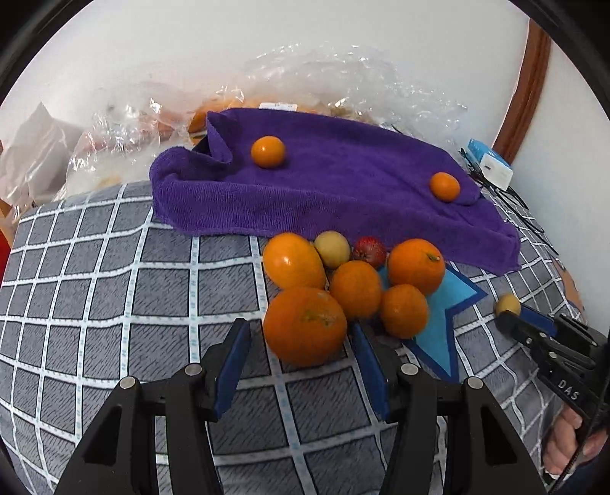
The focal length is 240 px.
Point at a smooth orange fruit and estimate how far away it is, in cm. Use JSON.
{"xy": [304, 323], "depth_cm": 9.9}
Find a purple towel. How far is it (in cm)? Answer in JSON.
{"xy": [357, 179], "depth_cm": 23.0}
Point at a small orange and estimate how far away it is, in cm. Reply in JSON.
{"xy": [403, 312], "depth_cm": 11.8}
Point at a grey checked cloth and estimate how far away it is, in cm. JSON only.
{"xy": [106, 294], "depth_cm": 11.5}
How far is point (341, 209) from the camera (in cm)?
14.9
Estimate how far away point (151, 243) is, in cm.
14.5
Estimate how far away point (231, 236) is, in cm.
16.2
